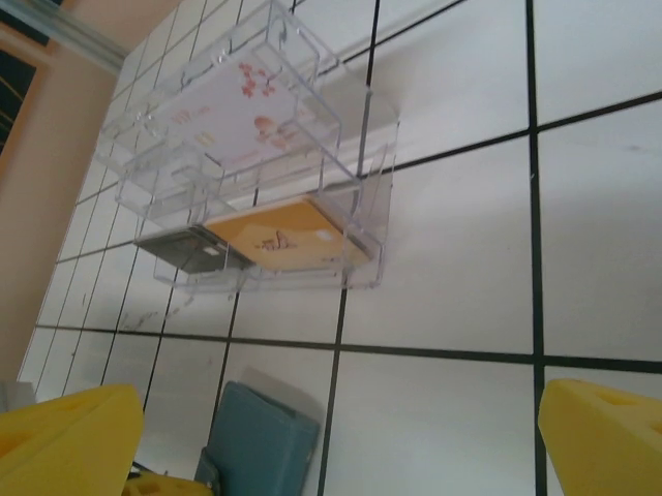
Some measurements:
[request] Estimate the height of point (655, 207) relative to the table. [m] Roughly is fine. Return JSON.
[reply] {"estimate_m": 0.00}
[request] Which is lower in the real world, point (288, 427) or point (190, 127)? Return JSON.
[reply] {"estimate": "point (288, 427)"}
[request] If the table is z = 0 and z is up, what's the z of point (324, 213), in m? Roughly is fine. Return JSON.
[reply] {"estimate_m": 0.04}
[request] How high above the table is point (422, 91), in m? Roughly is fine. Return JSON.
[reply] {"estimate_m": 0.00}
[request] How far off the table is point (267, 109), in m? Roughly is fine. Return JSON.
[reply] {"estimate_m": 0.07}
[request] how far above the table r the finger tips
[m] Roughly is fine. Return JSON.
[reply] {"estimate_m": 0.09}
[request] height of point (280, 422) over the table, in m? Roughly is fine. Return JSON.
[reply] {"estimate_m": 0.02}
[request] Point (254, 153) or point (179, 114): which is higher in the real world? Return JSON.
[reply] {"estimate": "point (179, 114)"}
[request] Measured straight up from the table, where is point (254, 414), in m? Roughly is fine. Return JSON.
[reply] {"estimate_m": 0.02}
